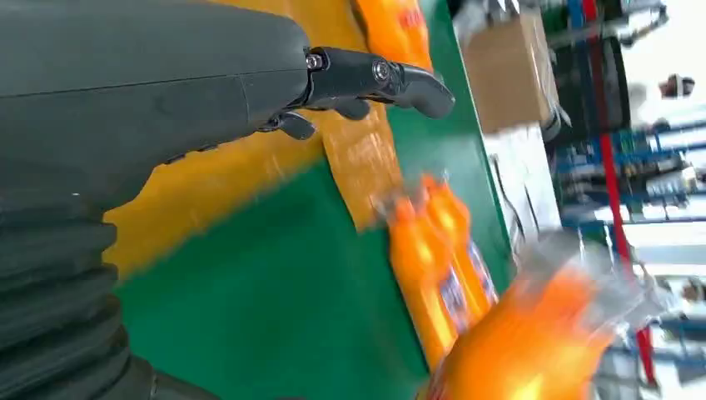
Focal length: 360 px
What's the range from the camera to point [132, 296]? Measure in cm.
23.9 cm
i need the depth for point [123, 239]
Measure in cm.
23.8 cm
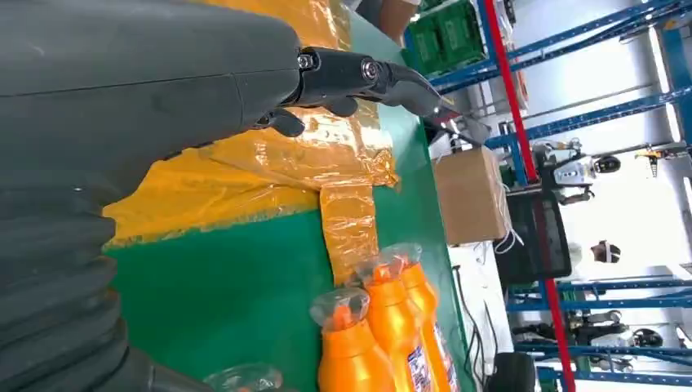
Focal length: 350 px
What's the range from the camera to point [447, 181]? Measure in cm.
83.2 cm
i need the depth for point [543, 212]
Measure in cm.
191.0 cm
